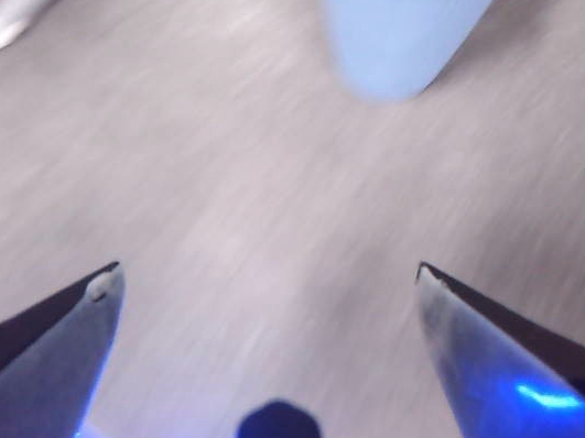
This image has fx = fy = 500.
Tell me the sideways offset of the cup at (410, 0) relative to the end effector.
Right: 4.8 centimeters.

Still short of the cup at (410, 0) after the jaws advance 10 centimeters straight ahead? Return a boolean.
False

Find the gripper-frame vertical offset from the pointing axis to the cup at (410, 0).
Up: 6.8 centimeters.

